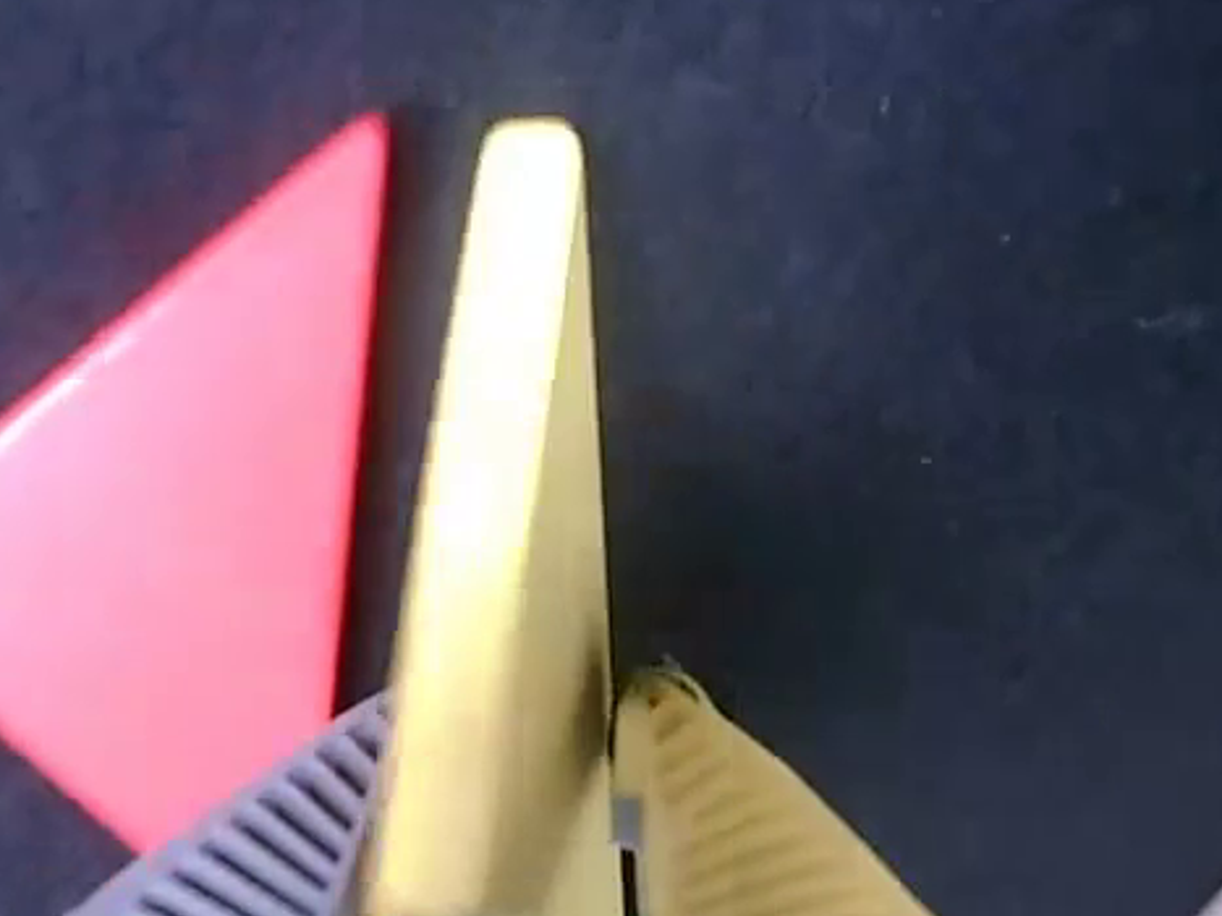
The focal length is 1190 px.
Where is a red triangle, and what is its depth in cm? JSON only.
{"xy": [113, 574], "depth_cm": 11.7}
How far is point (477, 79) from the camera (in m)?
0.099
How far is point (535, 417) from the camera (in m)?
0.099
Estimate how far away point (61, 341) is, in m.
0.108
